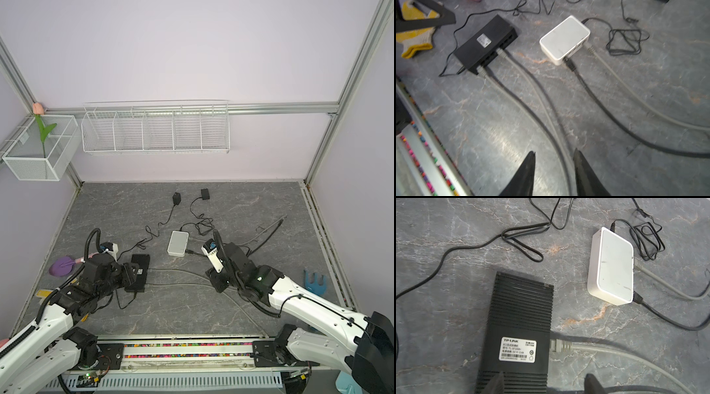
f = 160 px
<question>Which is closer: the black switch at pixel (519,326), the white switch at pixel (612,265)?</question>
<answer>black switch</answer>
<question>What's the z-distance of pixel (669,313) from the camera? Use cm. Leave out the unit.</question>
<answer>33.1</answer>
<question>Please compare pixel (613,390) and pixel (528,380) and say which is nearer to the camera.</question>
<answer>pixel (528,380)</answer>
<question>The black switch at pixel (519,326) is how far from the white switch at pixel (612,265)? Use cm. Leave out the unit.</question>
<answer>16.8</answer>
